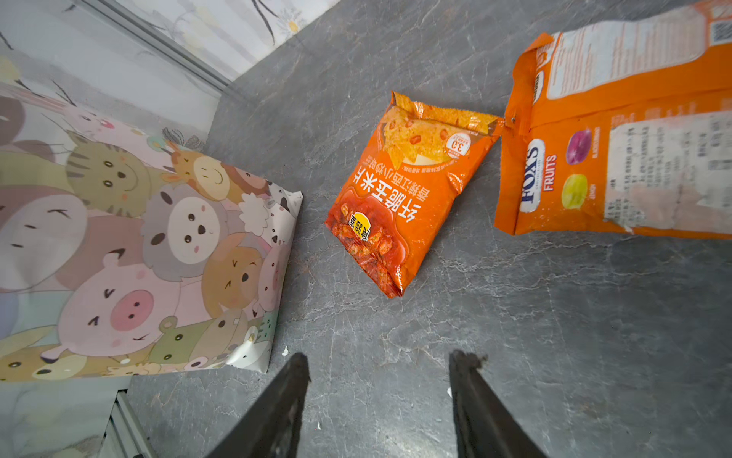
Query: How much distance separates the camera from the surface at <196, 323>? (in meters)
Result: I'd say 0.206 meters.
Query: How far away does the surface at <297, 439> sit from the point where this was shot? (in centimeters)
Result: Looks like 8.7 centimeters.
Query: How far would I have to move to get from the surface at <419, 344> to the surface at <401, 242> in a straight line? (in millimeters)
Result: roughly 74 millimeters
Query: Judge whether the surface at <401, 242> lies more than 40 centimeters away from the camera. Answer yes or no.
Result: No
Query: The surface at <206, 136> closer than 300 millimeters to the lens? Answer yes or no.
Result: No
